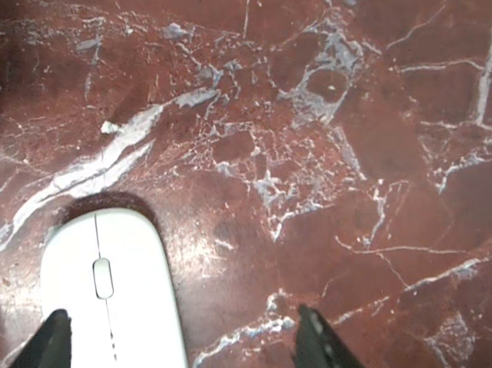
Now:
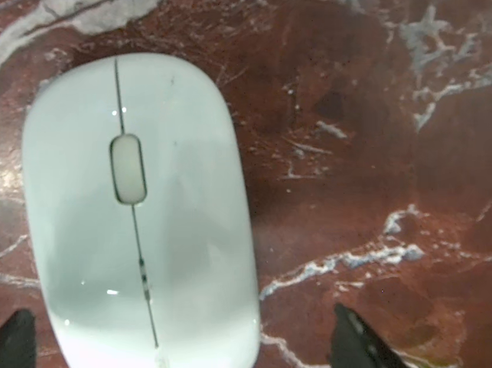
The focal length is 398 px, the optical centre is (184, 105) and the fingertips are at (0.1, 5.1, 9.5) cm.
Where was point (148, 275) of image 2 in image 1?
[116, 343]
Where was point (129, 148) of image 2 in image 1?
[103, 265]
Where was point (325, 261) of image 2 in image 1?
[233, 334]
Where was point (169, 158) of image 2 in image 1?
[127, 269]
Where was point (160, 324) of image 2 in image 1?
out of view
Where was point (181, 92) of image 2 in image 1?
[132, 229]
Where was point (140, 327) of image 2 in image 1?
out of view
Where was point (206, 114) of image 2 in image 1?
[148, 241]
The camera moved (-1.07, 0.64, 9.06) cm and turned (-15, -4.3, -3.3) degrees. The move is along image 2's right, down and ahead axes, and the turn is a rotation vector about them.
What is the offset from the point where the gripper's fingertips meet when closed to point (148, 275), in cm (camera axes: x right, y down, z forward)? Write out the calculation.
Match in image 1: (116, 343)
Lens distortion: small, but non-square pixels can throw off triangulation
Depth ≈ 10.2 cm
Right of the camera ≈ -0.9 cm
Down from the camera ≈ 4.1 cm
Offset = (right, down, depth) − fingertips = (-0.9, 4.1, 10.2) − (0.1, 5.1, 9.5) = (-1.0, -1.0, 0.7) cm
Between the fingers? maybe
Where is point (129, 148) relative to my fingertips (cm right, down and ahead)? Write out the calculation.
Match in image 1: (103, 265)
Lens distortion: small
With the camera's turn undone = (103, 265) rotated by (15, 4.3, 3.3) degrees = (132, 148)
Shift in x = 132 − 129 = 3 px, too small to triangulate
Depth ≈ 9.9 cm
Right of the camera = (x − centre x) × depth / focal length = (129 − 184) × 9.9 / 398 = -1.4 cm
Down from the camera = (y − centre y) × depth / focal length = (148 − 105) × 9.9 / 398 = 1.1 cm
Offset = (right, down, depth) − fingertips = (-1.4, 1.1, 9.9) − (0.1, 5.1, 9.5) = (-1.5, -4.0, 0.4) cm
Between the fingers? no
